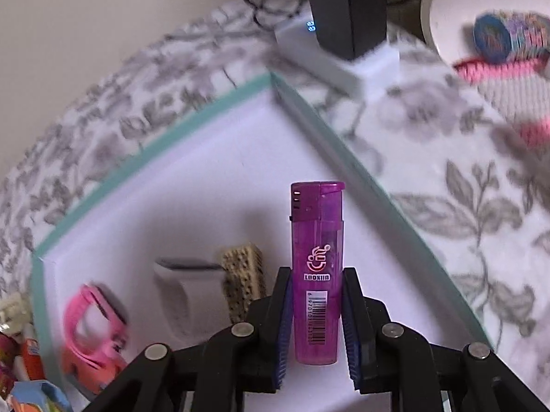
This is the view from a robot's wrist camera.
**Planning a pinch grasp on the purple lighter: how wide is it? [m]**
0.019 m

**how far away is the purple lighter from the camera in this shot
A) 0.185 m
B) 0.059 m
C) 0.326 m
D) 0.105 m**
D) 0.105 m

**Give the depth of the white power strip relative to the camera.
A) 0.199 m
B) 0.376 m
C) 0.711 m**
A) 0.199 m

